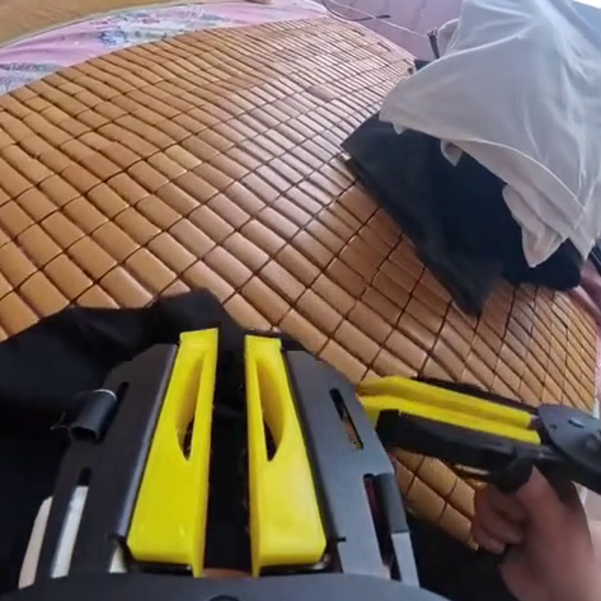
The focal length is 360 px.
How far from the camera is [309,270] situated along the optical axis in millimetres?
333

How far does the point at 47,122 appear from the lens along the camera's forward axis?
32.4 centimetres

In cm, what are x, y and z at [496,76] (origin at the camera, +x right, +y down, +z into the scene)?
(19.8, -21.8, 28.9)

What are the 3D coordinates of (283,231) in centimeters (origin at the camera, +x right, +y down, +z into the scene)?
(-1.5, -6.7, 34.7)

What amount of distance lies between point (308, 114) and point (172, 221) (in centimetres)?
30.5

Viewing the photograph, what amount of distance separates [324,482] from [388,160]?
43.5cm

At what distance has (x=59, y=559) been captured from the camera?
45mm

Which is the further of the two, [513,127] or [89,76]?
[89,76]

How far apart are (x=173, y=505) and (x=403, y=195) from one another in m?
0.43

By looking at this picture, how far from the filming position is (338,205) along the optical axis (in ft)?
1.31

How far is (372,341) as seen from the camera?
1.041 ft

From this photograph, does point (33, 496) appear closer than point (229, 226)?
Yes

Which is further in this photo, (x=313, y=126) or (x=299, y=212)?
(x=313, y=126)

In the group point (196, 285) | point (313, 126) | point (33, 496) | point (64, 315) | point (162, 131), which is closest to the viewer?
point (33, 496)

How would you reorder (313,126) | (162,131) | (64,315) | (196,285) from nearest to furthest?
(64,315), (196,285), (162,131), (313,126)

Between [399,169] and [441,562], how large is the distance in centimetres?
41.4

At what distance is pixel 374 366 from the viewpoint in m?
0.30

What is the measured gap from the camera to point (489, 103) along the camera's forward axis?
295 mm

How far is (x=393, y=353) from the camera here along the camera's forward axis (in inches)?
12.56

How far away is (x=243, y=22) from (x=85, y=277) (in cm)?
75.6

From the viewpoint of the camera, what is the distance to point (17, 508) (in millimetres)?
144

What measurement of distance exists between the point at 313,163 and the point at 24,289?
0.35 m

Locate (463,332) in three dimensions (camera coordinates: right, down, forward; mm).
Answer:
(177, 31, 369)
